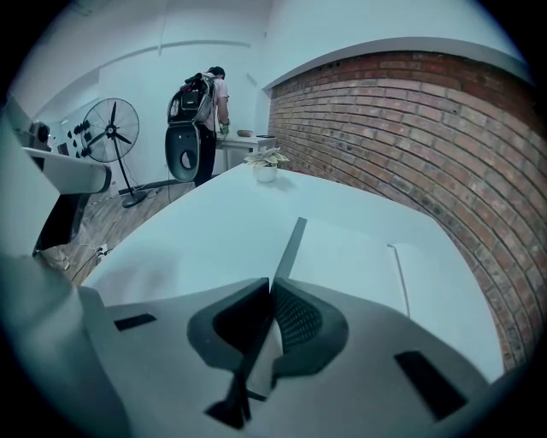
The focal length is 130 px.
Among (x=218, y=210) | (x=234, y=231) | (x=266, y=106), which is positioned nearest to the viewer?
(x=234, y=231)

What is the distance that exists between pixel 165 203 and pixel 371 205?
209.4 cm

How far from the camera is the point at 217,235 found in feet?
0.572

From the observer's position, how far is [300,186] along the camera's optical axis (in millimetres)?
330

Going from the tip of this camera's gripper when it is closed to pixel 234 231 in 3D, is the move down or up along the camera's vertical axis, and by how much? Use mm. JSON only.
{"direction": "up", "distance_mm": 31}

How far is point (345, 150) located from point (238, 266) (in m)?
0.867

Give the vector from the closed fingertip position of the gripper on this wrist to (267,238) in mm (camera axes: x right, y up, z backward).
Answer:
(-2, 22, -75)

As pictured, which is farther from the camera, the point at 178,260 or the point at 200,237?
the point at 200,237

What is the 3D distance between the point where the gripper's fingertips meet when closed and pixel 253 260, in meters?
0.048

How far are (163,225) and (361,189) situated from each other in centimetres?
83.8

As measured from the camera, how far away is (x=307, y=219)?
0.223 meters

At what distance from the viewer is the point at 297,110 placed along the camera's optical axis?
1.033 metres

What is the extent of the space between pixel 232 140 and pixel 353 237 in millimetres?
1289

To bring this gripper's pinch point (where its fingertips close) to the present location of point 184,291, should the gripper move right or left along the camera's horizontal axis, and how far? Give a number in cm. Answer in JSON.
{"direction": "left", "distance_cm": 8.7}

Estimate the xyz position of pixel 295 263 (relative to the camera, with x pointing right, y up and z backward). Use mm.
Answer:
(27, -58, -153)

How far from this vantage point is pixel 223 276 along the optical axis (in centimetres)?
12.9

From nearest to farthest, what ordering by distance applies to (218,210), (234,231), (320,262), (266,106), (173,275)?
(173,275)
(320,262)
(234,231)
(218,210)
(266,106)

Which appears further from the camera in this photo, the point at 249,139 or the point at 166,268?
the point at 249,139

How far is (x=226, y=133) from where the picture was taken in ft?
4.771

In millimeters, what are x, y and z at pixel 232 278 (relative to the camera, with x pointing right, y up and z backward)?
(-44, -68, -129)

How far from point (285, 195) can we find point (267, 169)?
76 mm

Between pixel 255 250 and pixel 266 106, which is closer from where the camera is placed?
pixel 255 250

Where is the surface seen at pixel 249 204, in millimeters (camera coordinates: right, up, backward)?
(-45, 23, -243)

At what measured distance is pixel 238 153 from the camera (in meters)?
1.872

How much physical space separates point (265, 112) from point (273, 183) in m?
1.900

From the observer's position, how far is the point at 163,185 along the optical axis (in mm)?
1722

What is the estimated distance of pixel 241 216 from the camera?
21.3 cm
